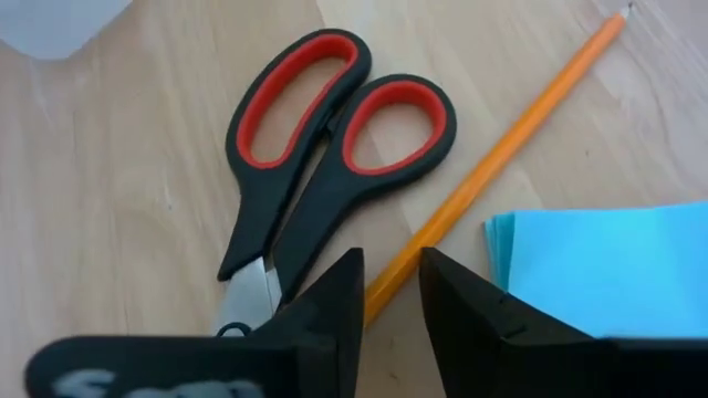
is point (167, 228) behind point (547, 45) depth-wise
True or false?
False.
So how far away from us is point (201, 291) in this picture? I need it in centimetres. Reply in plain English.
10.8 centimetres.
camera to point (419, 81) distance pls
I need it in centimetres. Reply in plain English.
The depth is 12.7 centimetres.
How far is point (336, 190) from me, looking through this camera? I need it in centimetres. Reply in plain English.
Its depth is about 11.3 centimetres.
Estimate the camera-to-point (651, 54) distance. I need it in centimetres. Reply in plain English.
Around 14.3 centimetres.
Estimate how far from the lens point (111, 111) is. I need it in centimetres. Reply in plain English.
12.9 centimetres.
